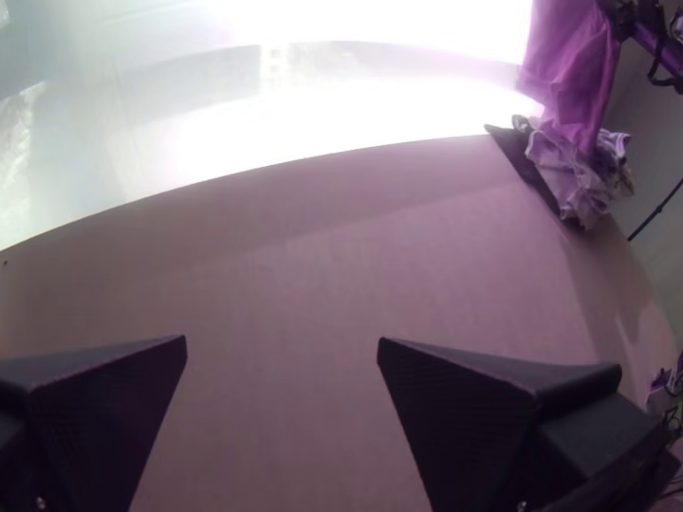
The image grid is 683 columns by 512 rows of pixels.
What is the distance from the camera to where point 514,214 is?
0.50m

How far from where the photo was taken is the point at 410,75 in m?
0.56

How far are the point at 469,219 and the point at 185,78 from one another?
0.45 metres

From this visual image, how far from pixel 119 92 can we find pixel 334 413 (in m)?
0.48

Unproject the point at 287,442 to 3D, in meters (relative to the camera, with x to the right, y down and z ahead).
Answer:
(-0.041, 0.166, 0.255)

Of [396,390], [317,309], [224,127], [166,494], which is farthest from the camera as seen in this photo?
[224,127]

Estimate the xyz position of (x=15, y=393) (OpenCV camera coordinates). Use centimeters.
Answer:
(-5.1, 2.3, 2.9)

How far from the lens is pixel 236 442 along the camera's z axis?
0.24 meters

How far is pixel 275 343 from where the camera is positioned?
11.90 inches

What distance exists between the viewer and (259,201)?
1.284 feet

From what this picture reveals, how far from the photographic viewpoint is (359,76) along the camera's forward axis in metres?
0.52

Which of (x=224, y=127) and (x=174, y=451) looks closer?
(x=174, y=451)

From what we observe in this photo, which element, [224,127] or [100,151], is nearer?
[100,151]

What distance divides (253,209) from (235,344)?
169 mm

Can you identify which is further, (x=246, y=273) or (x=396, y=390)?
(x=246, y=273)

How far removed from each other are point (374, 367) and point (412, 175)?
0.966 feet

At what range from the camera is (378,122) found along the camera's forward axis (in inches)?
21.67

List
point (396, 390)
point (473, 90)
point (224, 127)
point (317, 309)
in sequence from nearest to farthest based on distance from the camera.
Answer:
point (396, 390)
point (317, 309)
point (224, 127)
point (473, 90)

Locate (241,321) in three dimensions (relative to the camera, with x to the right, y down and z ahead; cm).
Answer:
(-9.7, 6.5, 30.6)

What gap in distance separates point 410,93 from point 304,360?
55.7 centimetres

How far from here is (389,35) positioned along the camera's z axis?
471 mm

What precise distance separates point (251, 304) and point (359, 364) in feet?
0.40

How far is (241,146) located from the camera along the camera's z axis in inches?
20.23
